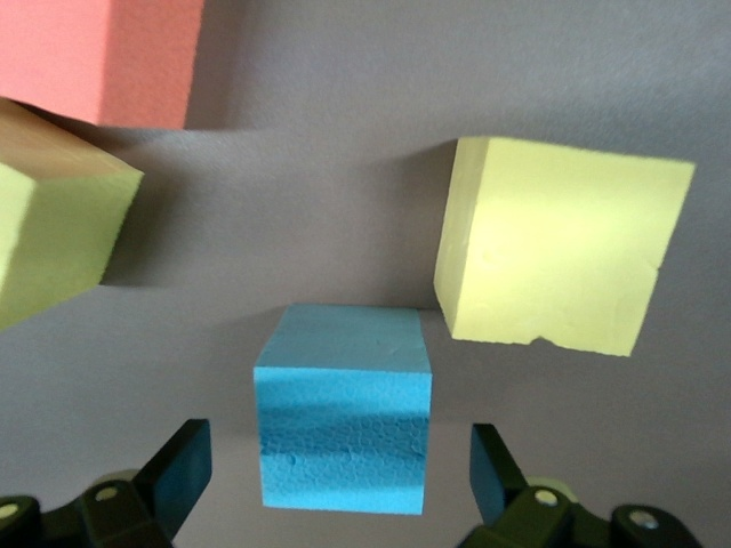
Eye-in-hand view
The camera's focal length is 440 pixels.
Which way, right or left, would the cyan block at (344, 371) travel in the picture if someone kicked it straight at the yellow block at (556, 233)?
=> Right.
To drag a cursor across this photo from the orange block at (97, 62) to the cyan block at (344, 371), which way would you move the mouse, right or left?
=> Right.
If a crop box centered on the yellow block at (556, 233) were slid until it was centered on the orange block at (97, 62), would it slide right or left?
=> Left.
